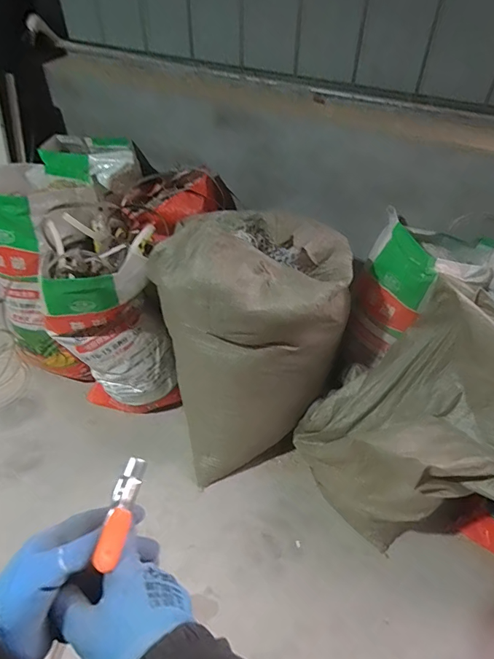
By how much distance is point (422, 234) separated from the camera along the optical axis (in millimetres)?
1480

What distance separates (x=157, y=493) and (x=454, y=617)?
3.371ft

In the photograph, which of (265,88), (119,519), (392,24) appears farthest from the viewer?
(265,88)

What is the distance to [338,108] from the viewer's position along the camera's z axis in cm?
156.5

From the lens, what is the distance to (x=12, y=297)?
5.229 feet

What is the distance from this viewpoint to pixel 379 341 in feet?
4.871

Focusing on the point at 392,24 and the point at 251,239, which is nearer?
the point at 251,239

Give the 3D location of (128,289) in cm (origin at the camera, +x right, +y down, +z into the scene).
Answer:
(-38.5, -13.1, 138.2)

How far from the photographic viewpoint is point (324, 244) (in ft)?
4.254

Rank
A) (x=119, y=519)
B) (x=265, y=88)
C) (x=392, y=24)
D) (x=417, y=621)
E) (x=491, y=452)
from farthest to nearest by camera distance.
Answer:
(x=265, y=88) → (x=392, y=24) → (x=417, y=621) → (x=491, y=452) → (x=119, y=519)

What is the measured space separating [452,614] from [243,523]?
691 millimetres

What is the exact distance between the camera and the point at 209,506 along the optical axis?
1531 mm

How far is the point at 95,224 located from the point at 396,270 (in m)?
1.069

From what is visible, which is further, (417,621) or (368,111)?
(368,111)

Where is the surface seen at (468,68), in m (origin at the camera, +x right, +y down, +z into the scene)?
(0.760, -0.892, 1.457)

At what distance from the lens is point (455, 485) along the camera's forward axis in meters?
1.149

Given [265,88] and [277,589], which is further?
[265,88]

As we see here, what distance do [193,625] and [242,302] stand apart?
2.806 feet

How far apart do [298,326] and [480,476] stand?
0.607 metres

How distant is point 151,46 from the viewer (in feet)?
6.108

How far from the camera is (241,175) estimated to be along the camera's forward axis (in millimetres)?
1724

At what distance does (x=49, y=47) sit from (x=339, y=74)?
147.8 centimetres

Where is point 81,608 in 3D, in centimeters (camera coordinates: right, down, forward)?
(-13.6, 22.9, 35.0)
